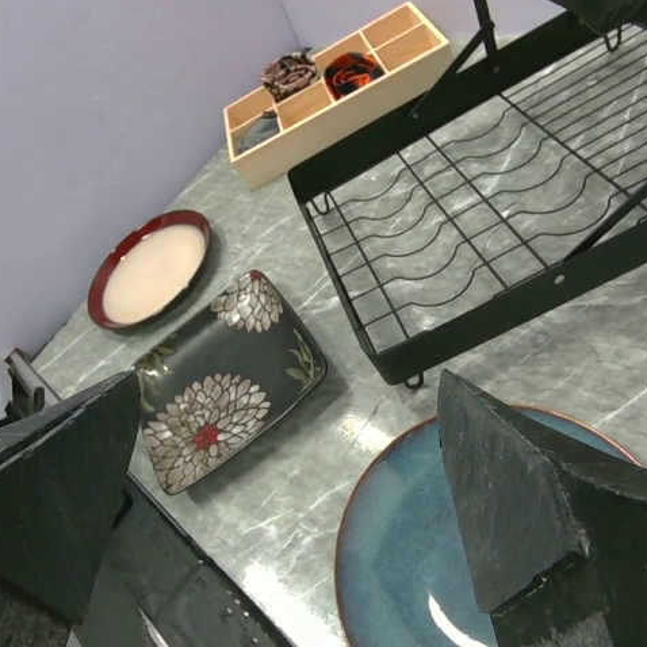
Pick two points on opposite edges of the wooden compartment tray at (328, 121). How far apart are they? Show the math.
True size ≈ 30.9 cm
Edge pixels: (229, 154), (439, 32)
Size in the image = √((439 - 229)² + (154 - 32)²) = 243 px
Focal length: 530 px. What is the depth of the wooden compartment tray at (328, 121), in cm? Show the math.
Depth = focal length · true size / size in the image = 530 · 30.9 / 243 = 67.4 cm
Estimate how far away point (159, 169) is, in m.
0.850
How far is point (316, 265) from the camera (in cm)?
59.8
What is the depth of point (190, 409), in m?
0.545
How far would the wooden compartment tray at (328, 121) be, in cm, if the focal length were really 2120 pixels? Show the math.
Depth = focal length · true size / size in the image = 2120 · 30.9 / 243 = 269.6 cm
